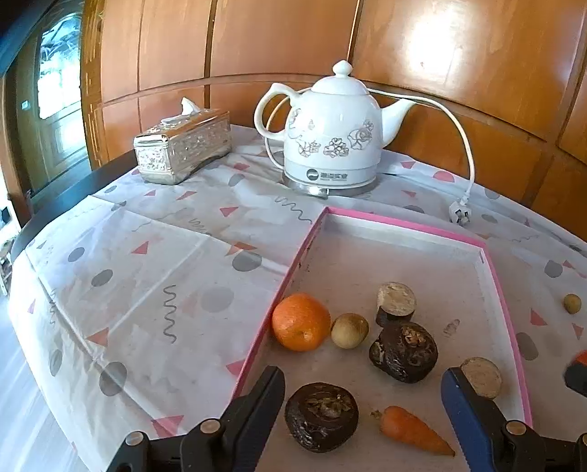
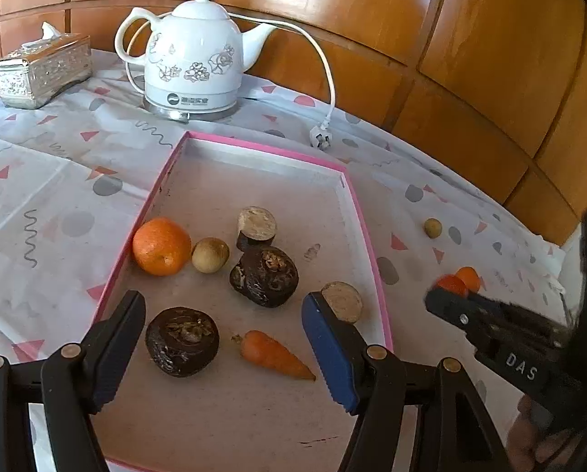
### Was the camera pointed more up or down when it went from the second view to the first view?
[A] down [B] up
[B]

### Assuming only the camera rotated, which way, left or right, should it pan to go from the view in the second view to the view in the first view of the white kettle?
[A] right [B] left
[B]

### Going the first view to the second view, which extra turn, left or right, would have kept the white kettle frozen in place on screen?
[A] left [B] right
[A]

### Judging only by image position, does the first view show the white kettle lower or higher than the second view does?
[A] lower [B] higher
[A]

